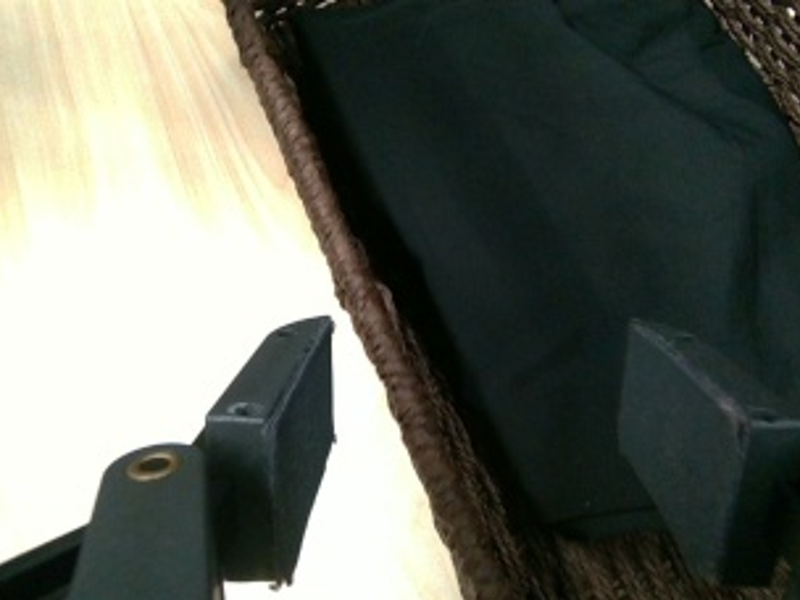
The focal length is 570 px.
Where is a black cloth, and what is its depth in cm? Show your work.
Pixel: (569, 175)
Edge pixels: (410, 310), (797, 152)
Size in pixels = sqrt((797 - 410)^2 + (310 - 152)^2) = 418 px
Actual size ≈ 19.0 cm
Depth = focal length * actual size / size in pixels = 570 * 19.0 / 418 = 25.9 cm
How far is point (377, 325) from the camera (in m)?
0.14
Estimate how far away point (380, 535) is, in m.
0.24
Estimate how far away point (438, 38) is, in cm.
27.8
